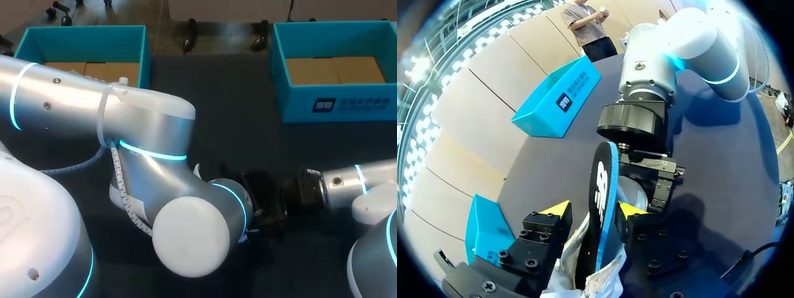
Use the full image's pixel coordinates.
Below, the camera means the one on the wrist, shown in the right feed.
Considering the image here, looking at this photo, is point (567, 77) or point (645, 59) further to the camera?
point (567, 77)

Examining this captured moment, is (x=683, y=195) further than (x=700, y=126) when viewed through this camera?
No

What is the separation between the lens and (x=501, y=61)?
1.13 m

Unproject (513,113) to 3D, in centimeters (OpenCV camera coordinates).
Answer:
(-111.9, -54.0, 152.1)

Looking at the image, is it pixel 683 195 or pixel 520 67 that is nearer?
pixel 683 195

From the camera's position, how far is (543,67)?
1648mm

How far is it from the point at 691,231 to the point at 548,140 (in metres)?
0.52

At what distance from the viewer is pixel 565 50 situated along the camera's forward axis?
1.78 m

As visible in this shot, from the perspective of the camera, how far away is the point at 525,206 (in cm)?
37.3

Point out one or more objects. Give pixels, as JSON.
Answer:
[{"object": "insole", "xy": [601, 205]}]

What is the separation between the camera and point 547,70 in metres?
1.71

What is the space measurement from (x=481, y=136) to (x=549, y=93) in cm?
160.3

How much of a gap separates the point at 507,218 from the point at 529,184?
0.639 feet

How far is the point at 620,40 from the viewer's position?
112.1cm

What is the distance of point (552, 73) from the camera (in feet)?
2.06

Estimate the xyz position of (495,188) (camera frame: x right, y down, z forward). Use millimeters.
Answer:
(-1715, 627, 1732)

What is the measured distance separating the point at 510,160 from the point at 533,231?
6.498ft

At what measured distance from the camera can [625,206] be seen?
9.8 centimetres
